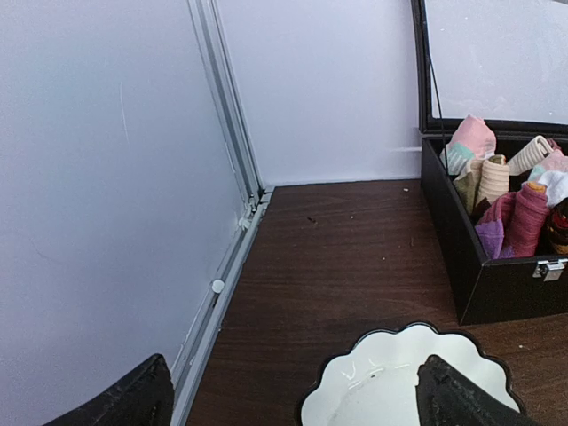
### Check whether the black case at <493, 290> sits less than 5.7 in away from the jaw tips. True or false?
false

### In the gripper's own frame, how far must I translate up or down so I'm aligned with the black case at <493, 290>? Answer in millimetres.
down by 39

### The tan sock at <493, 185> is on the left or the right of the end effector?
right

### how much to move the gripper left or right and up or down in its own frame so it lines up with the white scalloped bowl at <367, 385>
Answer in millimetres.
right by 54 / down by 103

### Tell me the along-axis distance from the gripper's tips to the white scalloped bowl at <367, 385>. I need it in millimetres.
65

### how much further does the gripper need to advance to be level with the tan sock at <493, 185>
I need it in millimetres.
200

